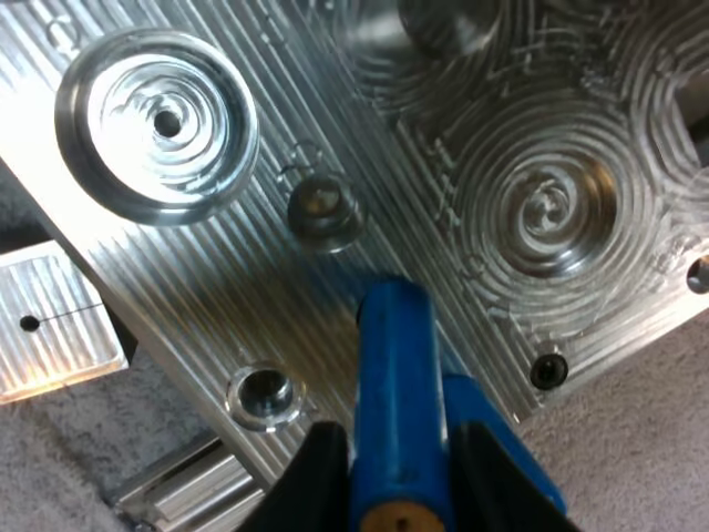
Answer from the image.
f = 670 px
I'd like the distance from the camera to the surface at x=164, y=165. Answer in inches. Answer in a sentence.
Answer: Measured from the camera, the surface at x=164, y=165 is 5.8 in away.
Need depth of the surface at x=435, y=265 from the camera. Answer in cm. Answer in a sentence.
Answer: Relative to the camera, the surface at x=435, y=265 sits at a depth of 16.1 cm.
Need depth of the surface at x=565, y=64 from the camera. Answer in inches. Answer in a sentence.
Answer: Relative to the camera, the surface at x=565, y=64 sits at a depth of 6.0 in.
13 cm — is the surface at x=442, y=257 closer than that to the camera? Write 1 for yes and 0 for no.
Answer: 0
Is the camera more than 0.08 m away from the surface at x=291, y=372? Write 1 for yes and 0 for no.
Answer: 1
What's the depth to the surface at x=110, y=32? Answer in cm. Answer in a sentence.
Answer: The z-distance from the camera to the surface at x=110, y=32 is 13.4 cm.
